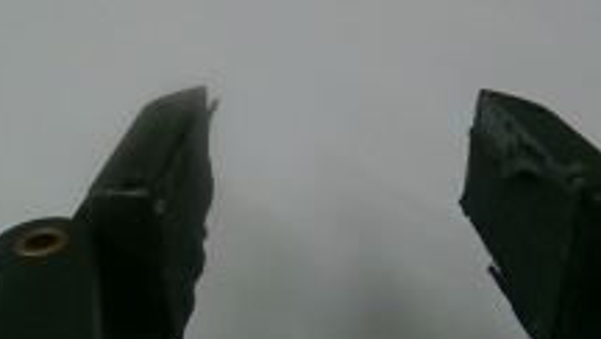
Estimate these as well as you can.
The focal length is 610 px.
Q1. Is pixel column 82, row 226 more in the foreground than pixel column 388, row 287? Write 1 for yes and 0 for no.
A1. 1

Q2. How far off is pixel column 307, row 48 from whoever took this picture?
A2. 21.8 centimeters or so.

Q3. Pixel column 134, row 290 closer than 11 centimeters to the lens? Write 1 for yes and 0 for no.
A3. 1

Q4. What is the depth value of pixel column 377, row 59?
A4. It's 21.5 centimeters away.

